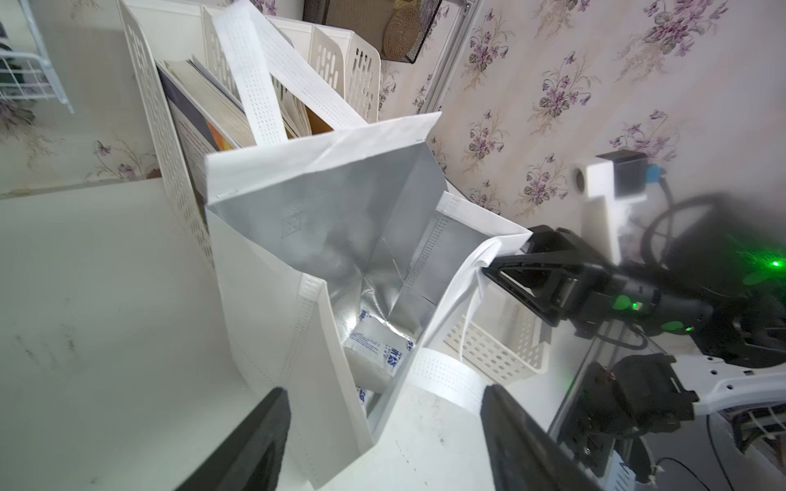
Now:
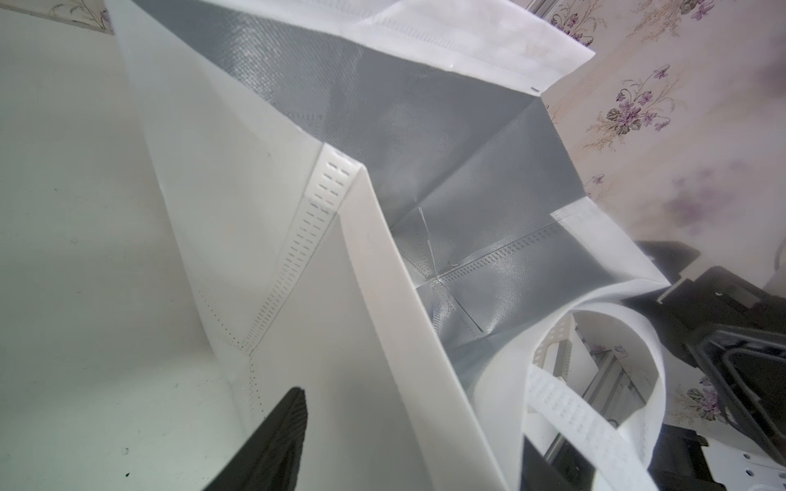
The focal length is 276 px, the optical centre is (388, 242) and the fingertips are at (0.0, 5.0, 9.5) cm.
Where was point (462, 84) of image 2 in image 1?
[376, 159]
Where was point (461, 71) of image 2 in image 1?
[371, 155]
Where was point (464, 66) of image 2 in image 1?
[372, 152]
